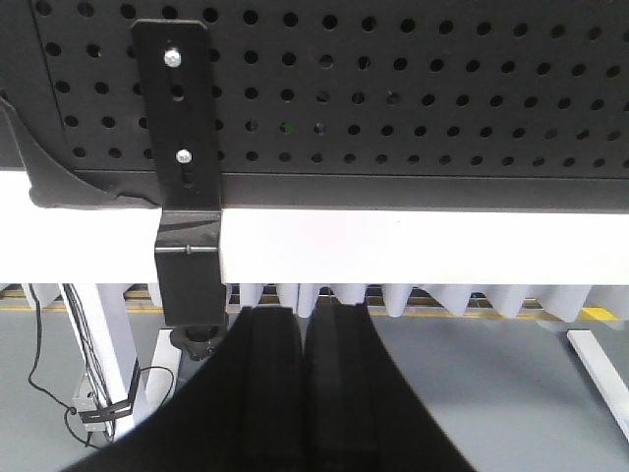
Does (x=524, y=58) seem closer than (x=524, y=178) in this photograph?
Yes

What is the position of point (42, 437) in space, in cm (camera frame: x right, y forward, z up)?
(-53.9, 100.4, -45.9)

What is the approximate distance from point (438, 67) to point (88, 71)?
0.156m

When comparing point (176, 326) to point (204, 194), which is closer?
point (204, 194)

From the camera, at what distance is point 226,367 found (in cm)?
8.4

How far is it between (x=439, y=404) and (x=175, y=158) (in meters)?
1.077

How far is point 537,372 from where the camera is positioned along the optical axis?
1.220m

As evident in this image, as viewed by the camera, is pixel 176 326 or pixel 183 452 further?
pixel 176 326

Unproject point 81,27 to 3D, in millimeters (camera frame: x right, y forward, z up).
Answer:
(-93, 203, 78)

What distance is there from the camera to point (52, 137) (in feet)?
0.755

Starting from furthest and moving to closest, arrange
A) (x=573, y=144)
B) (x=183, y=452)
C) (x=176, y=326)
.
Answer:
(x=176, y=326)
(x=573, y=144)
(x=183, y=452)

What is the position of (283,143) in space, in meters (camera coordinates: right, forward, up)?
(-0.010, 0.240, 0.036)

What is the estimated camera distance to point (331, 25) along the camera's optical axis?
8.33 inches

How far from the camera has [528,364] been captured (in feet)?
4.053

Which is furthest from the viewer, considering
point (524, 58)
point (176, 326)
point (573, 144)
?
point (176, 326)

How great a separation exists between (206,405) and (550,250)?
23.7 cm

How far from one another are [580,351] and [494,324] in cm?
20.9

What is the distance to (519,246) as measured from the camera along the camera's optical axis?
260 millimetres

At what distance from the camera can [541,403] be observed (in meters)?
1.147

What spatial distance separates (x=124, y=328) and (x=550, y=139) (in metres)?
0.653

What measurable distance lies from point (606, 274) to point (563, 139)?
0.078 meters

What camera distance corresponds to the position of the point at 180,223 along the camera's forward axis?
245 millimetres

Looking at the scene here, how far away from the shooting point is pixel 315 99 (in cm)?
22.8
